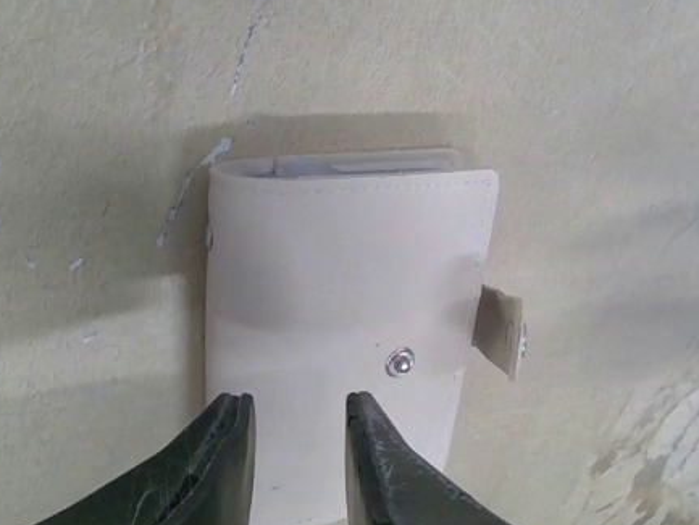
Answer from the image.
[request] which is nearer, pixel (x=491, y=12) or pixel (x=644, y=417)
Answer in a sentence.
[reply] The nearer to the camera, of pixel (x=491, y=12) and pixel (x=644, y=417), is pixel (x=491, y=12).
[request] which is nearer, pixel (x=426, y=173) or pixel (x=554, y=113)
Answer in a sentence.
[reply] The nearer to the camera, of pixel (x=426, y=173) and pixel (x=554, y=113), is pixel (x=426, y=173).
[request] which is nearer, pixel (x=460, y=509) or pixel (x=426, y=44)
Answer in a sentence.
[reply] The nearer to the camera, of pixel (x=460, y=509) and pixel (x=426, y=44), is pixel (x=460, y=509).
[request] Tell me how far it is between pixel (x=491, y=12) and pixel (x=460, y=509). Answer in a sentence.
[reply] The straight-line distance between pixel (x=491, y=12) and pixel (x=460, y=509) is 14.6 cm.
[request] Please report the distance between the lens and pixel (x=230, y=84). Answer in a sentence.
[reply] Seen from the camera, pixel (x=230, y=84) lies at a depth of 15.9 cm.
